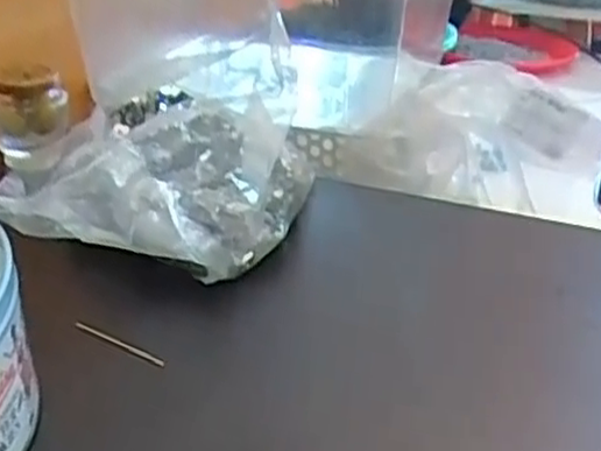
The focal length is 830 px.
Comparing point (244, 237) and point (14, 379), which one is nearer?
point (14, 379)

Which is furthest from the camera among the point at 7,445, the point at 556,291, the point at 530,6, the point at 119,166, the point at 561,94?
the point at 530,6

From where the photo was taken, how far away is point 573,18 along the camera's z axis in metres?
1.319

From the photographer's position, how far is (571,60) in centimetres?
124.1

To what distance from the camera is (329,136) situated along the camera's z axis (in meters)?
0.682

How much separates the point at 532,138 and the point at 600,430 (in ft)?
0.968

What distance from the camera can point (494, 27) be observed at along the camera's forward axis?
4.531 ft

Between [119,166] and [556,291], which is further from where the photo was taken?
[556,291]

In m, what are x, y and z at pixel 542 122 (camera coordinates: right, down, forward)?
(0.202, -0.086, 0.696)

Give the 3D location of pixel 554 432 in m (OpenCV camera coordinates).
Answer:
(0.148, 0.121, 0.486)

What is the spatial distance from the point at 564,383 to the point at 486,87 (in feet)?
1.005

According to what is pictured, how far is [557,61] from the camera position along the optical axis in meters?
1.212

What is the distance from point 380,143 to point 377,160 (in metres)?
0.016

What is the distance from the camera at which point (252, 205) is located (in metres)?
0.482

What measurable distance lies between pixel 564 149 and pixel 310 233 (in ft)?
0.870

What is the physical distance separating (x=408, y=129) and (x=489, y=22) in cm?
81.4

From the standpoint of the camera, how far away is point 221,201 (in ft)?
1.607

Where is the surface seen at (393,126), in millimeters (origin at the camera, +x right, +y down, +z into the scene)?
(71, -76, 639)

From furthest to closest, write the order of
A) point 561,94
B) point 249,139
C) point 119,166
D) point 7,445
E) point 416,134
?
point 561,94, point 416,134, point 249,139, point 119,166, point 7,445

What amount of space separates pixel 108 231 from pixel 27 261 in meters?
0.061

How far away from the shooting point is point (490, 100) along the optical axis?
27.75 inches

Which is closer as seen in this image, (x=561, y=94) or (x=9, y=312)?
(x=9, y=312)

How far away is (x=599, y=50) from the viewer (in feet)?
4.449
